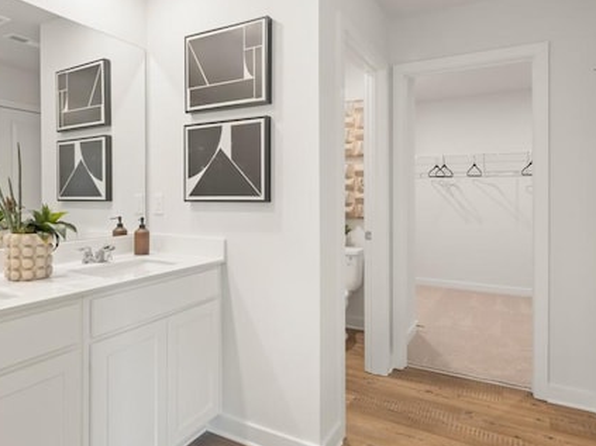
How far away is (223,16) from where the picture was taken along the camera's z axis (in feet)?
6.80

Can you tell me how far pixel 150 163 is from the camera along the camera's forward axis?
2355mm

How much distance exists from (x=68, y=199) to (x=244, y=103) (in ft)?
3.36

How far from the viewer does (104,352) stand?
1.56 m

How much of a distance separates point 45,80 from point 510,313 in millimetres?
4514

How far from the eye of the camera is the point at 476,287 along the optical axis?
5.40 m

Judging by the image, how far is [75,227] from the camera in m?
2.04

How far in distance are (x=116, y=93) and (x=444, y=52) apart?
2.13 meters

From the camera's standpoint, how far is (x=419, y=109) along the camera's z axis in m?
5.62

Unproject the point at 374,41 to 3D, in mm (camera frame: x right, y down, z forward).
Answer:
(484, -1172, 2627)

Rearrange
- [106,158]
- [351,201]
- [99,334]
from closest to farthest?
[99,334] < [106,158] < [351,201]

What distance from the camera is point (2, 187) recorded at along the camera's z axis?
1749mm

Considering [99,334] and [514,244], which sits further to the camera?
[514,244]

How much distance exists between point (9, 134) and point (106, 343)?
3.48 ft

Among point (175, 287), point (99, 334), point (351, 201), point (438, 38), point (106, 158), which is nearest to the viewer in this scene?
point (99, 334)

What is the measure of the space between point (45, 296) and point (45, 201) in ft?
2.53

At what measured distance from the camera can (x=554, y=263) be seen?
2.62m

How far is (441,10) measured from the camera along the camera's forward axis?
9.15 feet

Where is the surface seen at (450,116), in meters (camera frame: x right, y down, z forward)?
(1.97, -1.41, 5.46)

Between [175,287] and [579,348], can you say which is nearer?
[175,287]

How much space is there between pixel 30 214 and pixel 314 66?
1483 mm

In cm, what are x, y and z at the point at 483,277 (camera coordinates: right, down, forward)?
(229, 66, 537)
